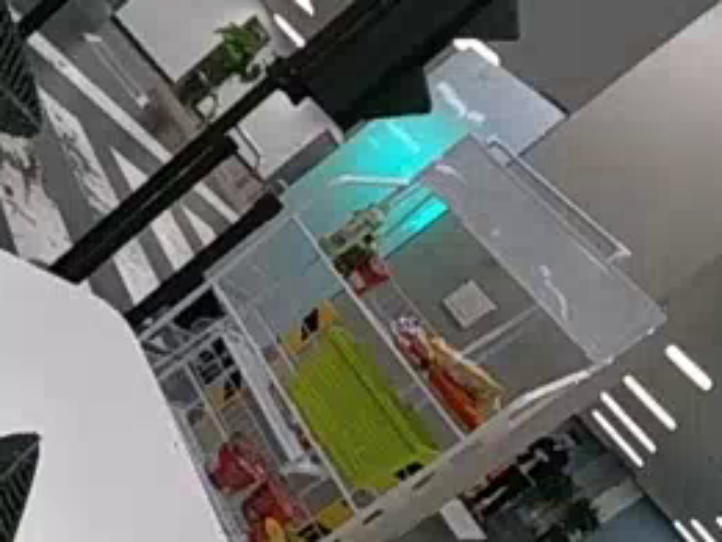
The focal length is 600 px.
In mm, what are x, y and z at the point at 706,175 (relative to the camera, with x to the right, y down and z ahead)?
(1041, -290, 1990)

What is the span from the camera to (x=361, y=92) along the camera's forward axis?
5.834ft

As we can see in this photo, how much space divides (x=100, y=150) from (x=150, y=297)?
252.8 centimetres

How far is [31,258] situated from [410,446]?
160.0cm

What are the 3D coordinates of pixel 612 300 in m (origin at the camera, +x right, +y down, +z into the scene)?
(0.588, 0.071, 1.514)

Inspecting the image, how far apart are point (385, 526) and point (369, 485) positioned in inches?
44.26

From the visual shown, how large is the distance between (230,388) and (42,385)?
192.0 cm

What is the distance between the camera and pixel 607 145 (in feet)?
6.984

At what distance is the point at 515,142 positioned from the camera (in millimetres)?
2337

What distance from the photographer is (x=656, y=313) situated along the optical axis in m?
1.495

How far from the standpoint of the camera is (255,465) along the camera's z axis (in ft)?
4.615

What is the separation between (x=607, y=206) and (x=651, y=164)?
0.622 ft

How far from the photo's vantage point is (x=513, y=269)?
5.227 feet

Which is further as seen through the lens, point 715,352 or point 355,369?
point 715,352

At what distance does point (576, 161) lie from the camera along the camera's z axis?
7.026 feet

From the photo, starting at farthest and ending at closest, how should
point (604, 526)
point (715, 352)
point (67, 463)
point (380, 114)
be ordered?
point (604, 526), point (715, 352), point (380, 114), point (67, 463)

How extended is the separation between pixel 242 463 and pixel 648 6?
9.122 ft

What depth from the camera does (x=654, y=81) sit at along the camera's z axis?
2166 millimetres

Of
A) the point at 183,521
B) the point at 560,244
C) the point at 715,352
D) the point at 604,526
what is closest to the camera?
the point at 183,521

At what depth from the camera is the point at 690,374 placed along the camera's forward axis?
595.1cm

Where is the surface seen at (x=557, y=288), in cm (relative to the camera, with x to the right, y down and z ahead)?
(47.3, 4.6, 155.1)

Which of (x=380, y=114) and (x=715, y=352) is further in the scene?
(x=715, y=352)

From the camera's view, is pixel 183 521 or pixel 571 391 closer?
pixel 183 521
